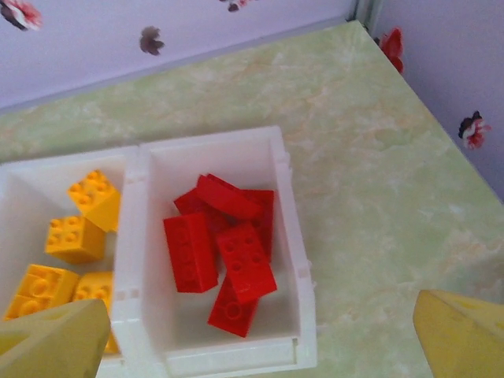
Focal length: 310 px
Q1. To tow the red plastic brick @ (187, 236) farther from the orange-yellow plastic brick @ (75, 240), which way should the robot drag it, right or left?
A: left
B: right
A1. B

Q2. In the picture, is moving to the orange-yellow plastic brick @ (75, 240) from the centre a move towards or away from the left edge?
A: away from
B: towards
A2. B

